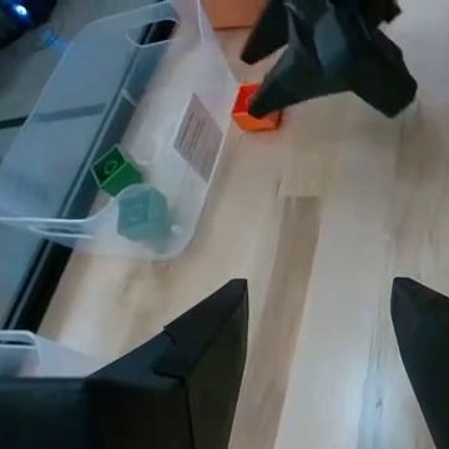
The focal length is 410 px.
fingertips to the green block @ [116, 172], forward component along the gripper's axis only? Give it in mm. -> 235mm
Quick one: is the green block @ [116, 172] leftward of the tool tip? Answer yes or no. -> yes
